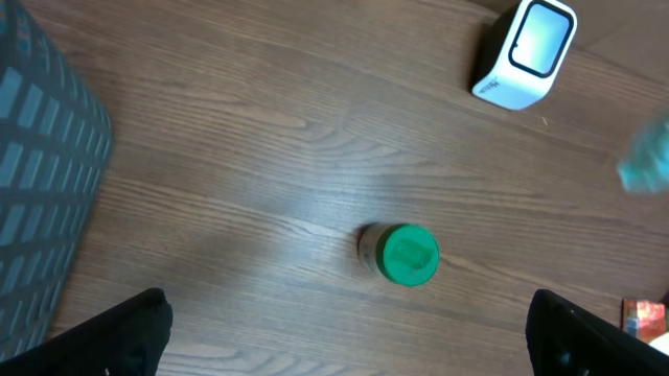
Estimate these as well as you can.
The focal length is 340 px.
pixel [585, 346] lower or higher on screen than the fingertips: lower
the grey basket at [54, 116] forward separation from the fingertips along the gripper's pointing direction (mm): 153
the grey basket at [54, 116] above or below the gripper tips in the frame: above
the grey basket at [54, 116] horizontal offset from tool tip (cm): left: 18.9
